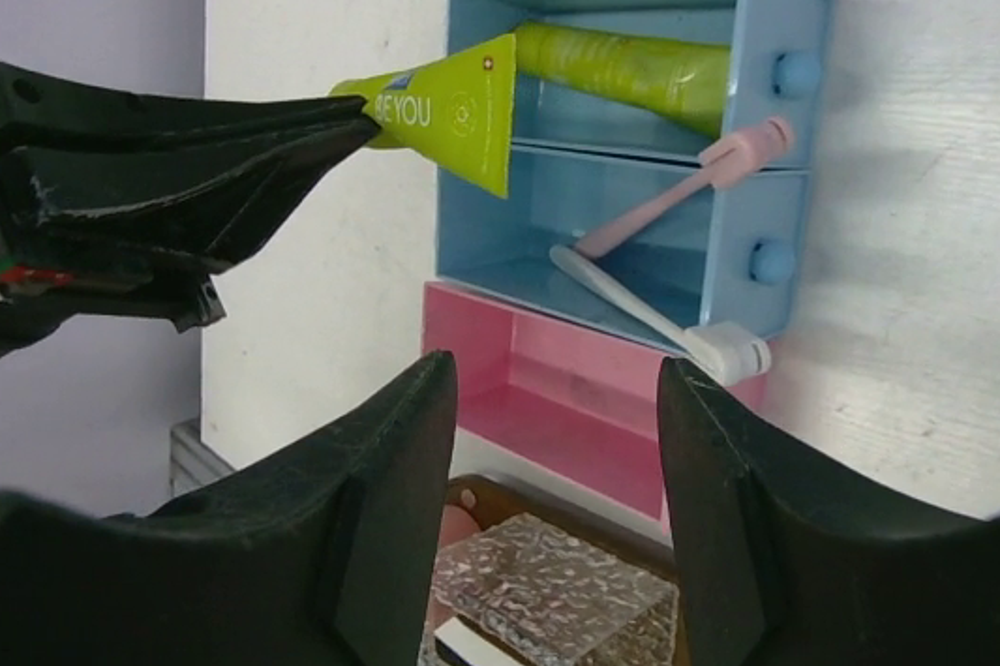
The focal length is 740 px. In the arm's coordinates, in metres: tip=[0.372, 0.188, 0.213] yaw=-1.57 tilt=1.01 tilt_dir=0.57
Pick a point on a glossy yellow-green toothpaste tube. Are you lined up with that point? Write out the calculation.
Glossy yellow-green toothpaste tube: at (674, 79)
Going straight down, the gripper lands at: (889, 296)
Error right in the picture ≈ -0.088 m
Error up in the picture ≈ 0.095 m
Picture right, in the arm's axes = (cos(yaw), sin(yaw)) = (cos(-1.57), sin(-1.57)) = (0.001, -1.000)
Picture up, in the arm's axes = (-sin(yaw), cos(yaw)) = (1.000, 0.001)
Move = error right × picture right + error up × picture up = -0.088 × (0.001, -1.000) + 0.095 × (1.000, 0.001) = (0.095, 0.088) m
Target = tip + move = (0.372, 0.188) + (0.095, 0.088) = (0.467, 0.276) m
Length of the move = √(0.095² + 0.088²) = 0.129 m
Lined up (within 0.02 m)? 0.129 ≥ 0.02, so no
